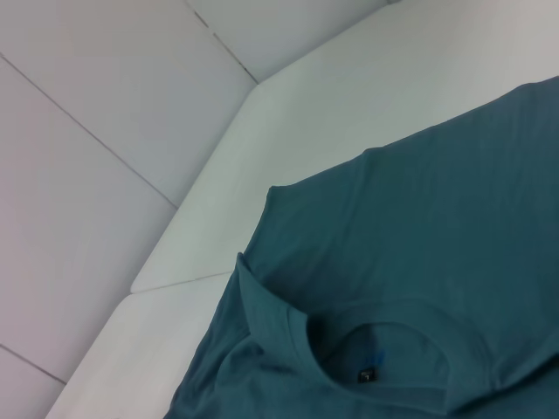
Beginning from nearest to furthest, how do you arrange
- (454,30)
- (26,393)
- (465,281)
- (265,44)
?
(465,281) < (454,30) < (26,393) < (265,44)

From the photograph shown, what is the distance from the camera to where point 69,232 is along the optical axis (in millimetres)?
937

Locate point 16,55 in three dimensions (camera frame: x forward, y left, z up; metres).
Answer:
(0.924, 0.464, 0.271)

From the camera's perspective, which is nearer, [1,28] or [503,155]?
[503,155]

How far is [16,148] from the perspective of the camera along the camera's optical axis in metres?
0.903

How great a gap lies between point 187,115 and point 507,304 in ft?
2.868

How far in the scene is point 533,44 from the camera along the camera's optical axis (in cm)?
57.2

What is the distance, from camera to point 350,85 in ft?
2.806

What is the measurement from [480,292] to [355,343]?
11.6 cm

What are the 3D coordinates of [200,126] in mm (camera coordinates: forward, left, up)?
(1143, 181, 185)

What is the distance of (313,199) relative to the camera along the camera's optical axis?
0.686 metres

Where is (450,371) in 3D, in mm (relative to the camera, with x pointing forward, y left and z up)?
(374, -116, -112)

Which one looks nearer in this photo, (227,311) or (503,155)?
(503,155)

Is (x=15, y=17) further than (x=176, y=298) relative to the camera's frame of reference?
Yes

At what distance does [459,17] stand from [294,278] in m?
0.440

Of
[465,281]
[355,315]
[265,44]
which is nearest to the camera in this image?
[465,281]

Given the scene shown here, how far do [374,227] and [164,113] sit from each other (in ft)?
2.218

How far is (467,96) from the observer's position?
0.593 meters

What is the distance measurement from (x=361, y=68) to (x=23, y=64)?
22.98 inches

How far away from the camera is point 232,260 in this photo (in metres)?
0.735

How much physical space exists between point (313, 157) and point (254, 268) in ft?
0.653

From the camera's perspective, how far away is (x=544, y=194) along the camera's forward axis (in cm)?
42.2

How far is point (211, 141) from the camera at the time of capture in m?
1.156
